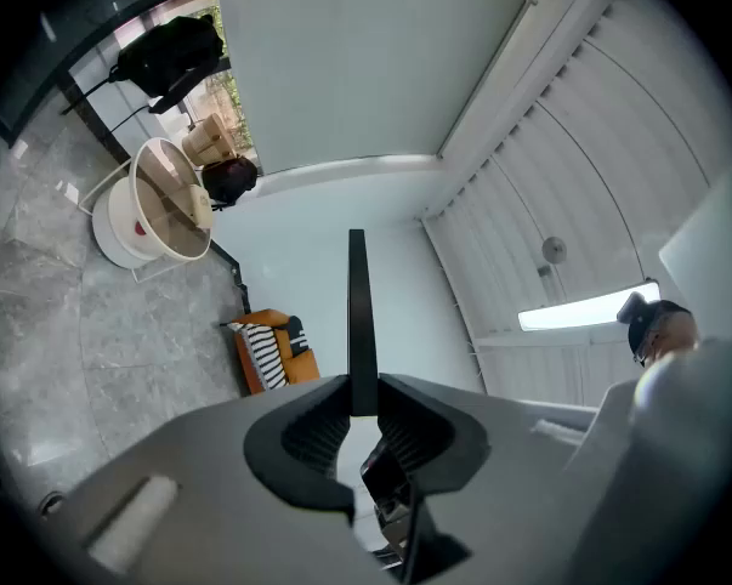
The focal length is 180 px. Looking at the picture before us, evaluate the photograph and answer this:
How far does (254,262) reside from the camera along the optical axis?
6.790ft

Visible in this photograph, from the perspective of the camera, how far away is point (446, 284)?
2.479 meters

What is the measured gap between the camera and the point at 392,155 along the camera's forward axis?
1.533 m

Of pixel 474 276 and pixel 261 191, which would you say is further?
pixel 474 276

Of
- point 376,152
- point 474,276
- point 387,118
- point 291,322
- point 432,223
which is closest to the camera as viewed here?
point 387,118

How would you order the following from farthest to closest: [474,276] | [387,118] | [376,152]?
[474,276] > [376,152] > [387,118]

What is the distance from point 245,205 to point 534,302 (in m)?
2.830

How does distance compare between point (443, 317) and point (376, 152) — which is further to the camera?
point (443, 317)

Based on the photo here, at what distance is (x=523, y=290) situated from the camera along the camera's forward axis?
5.229 feet

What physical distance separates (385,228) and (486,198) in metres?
1.337

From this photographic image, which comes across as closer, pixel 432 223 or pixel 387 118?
pixel 387 118

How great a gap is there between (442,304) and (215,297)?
2.637m

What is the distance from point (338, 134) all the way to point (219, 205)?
1.048m

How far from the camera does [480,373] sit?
234.1 centimetres

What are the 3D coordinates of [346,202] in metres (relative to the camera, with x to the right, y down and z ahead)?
(-0.194, -0.902, 1.706)

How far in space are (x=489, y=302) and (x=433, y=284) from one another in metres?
0.774

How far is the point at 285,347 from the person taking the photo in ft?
5.865

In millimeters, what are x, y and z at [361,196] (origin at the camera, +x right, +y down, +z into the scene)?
(-48, -958, 1687)

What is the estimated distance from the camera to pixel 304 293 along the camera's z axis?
7.057 ft

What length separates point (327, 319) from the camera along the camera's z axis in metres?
2.138

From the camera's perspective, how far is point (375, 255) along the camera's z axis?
237.9cm

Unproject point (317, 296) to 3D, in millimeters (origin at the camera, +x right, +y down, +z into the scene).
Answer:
(-585, 52, 2171)

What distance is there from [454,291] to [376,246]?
1.231m
